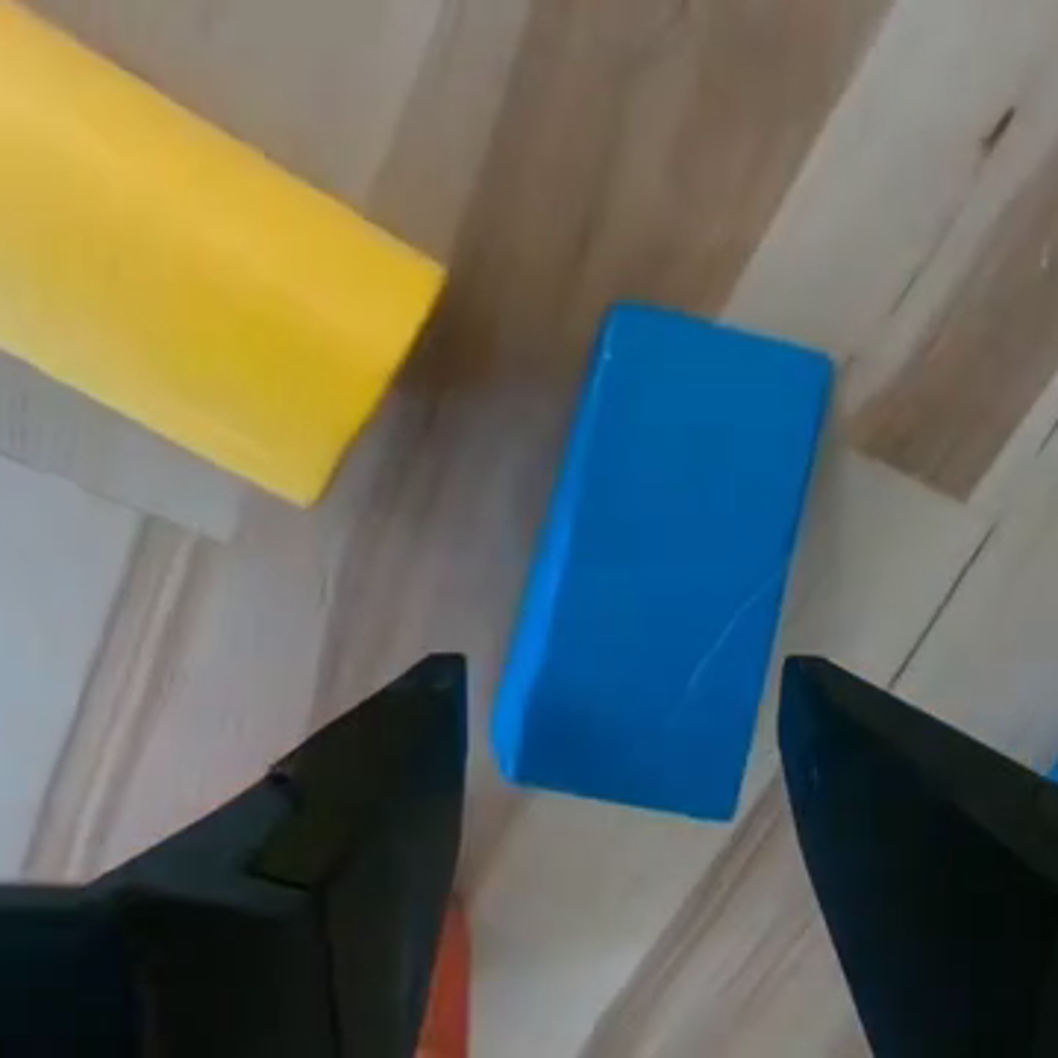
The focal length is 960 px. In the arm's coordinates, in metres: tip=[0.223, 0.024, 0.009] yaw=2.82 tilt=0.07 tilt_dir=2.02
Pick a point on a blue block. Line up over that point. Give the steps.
Blue block: pixel (627, 700)
Where the gripper would land: (637, 691)
Error right in the image ≈ -0.001 m
Error up in the image ≈ -0.001 m
Image right, in the arm's axes = (cos(yaw), sin(yaw)) = (cos(2.82), sin(2.82)) = (-0.949, 0.316)
Image up, in the arm's axes = (-sin(yaw), cos(yaw)) = (-0.316, -0.949)
Move = error right × image right + error up × image up = -0.001 × (-0.949, 0.316) + (-0.001) × (-0.316, -0.949) = (0.001, 0.001) m
New position = tip + move = (0.223, 0.024) + (0.001, 0.001) = (0.224, 0.025) m
Distance to move = √(0.001² + 0.001²) = 0.001 m
Already lined up (within 0.02 m)? 0.001 < 0.02, so yes
